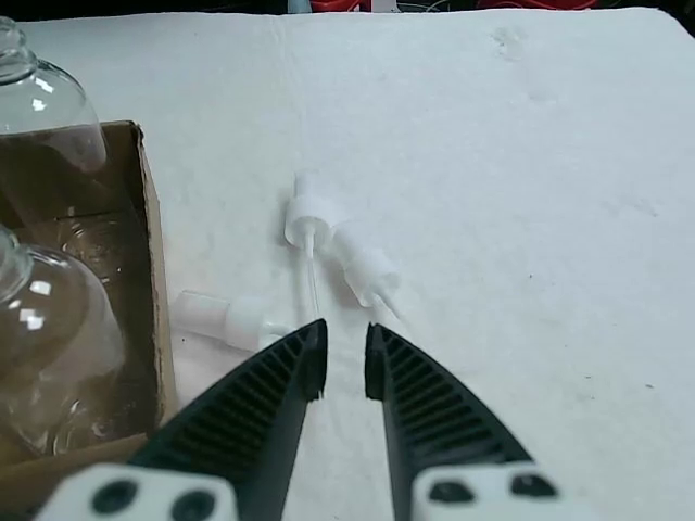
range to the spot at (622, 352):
9.5 inches.
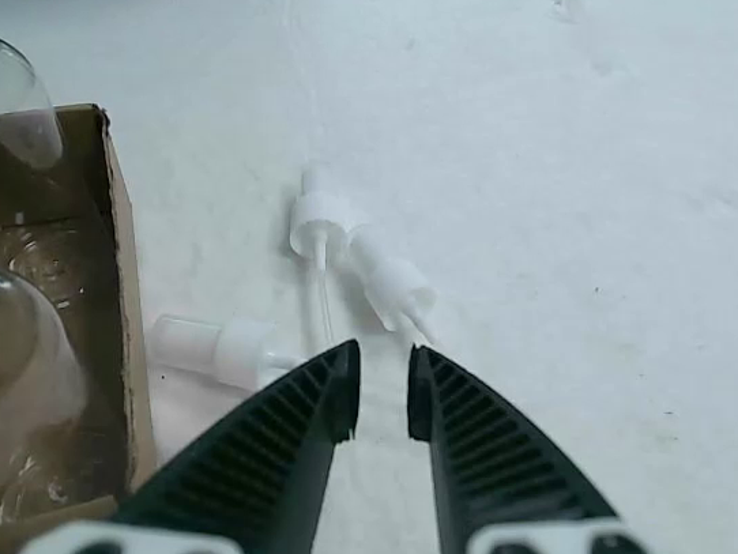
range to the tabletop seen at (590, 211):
11.4 inches.
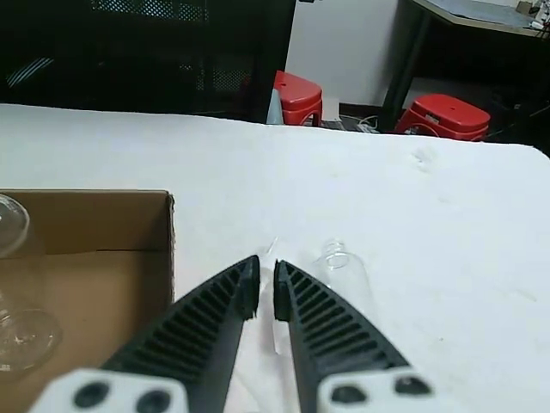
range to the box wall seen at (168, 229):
9.6 inches.
